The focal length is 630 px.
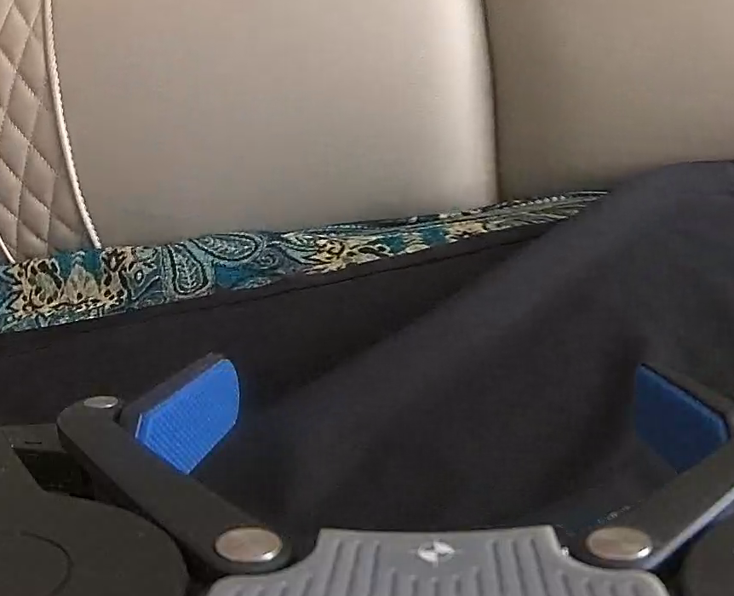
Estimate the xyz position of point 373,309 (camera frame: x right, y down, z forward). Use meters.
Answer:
(0.003, 0.006, 0.336)

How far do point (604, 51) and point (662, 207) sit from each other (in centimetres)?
11.5

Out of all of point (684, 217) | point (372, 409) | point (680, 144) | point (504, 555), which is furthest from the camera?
point (680, 144)

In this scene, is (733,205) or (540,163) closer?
(733,205)

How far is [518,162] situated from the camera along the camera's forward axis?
42.8cm

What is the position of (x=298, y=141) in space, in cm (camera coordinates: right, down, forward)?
(-4.5, -10.0, 40.0)

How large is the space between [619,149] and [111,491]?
0.410 metres

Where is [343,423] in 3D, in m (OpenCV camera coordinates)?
(-0.011, 0.054, 0.269)

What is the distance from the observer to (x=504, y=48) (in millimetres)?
393

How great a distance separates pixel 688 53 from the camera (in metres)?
0.369

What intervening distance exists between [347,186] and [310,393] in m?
0.177

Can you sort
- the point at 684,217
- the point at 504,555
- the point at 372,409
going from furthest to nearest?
the point at 684,217 → the point at 372,409 → the point at 504,555

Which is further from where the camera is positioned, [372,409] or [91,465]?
[372,409]

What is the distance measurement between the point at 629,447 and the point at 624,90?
0.857 feet

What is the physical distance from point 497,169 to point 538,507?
27.4 cm

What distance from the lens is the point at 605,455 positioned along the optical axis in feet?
0.771

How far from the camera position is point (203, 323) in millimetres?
344

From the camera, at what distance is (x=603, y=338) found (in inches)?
11.08

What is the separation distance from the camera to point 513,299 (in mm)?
306

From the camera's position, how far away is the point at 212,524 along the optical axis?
0.066 meters

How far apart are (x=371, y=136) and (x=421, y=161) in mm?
38

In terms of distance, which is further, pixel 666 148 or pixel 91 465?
pixel 666 148

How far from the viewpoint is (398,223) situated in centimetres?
43.3
